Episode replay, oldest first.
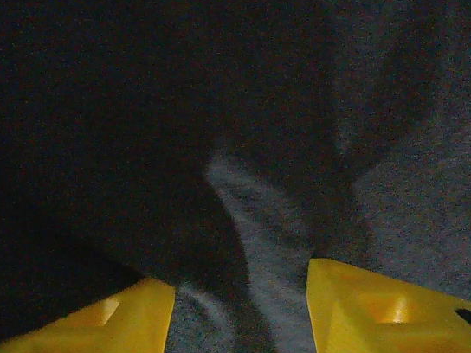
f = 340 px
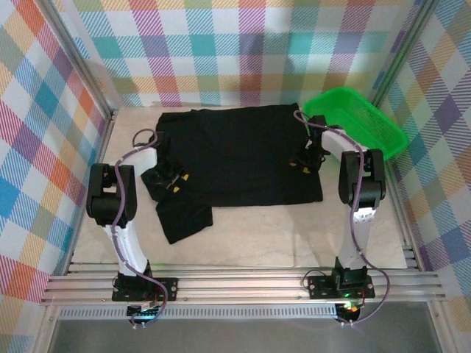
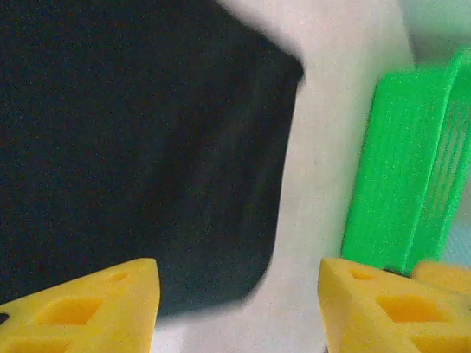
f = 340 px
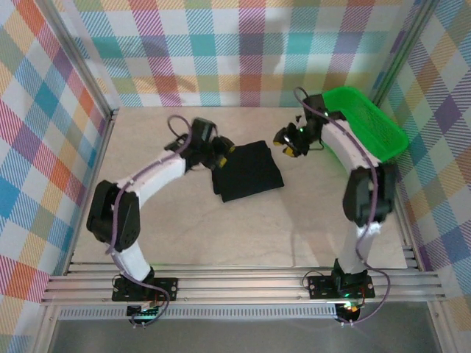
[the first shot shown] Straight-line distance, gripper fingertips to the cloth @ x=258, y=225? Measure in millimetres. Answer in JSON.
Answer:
{"value_mm": 16}
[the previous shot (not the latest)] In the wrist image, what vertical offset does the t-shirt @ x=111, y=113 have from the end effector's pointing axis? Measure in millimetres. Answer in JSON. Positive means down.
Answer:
{"down_mm": -2}
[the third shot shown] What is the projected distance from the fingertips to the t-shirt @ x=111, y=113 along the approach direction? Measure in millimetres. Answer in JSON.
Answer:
{"value_mm": 125}
